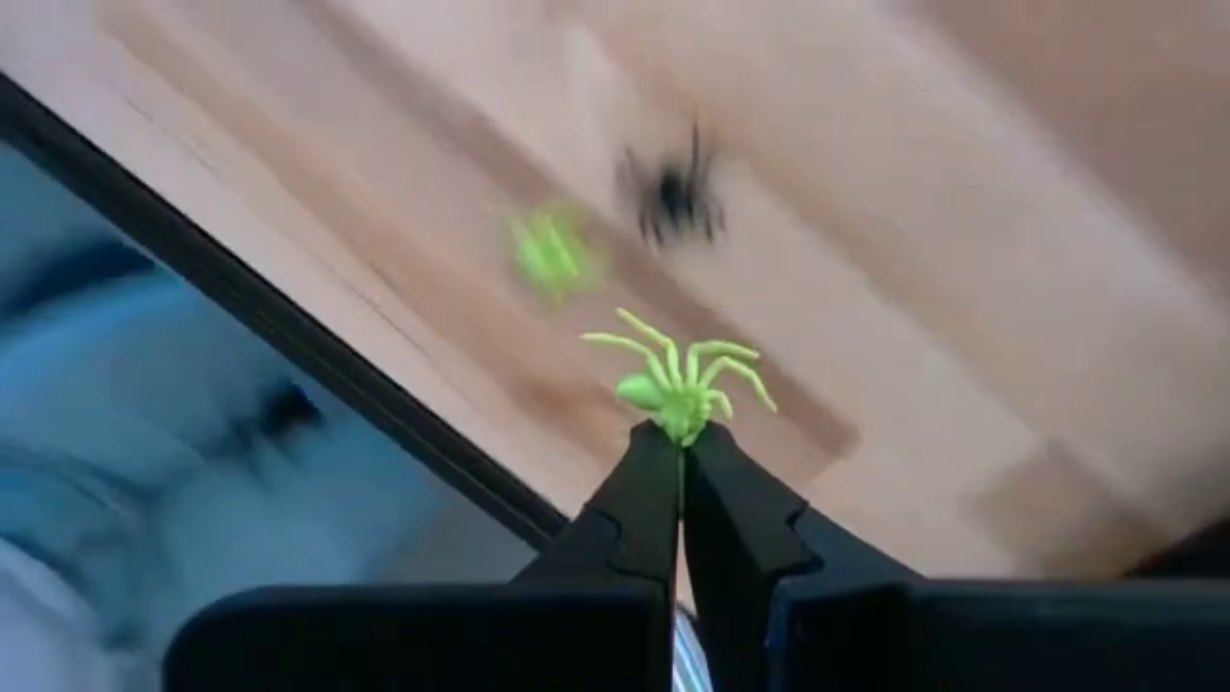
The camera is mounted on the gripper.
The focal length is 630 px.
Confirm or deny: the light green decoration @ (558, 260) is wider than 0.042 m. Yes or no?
No.
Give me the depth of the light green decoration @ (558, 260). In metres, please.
0.192 m.
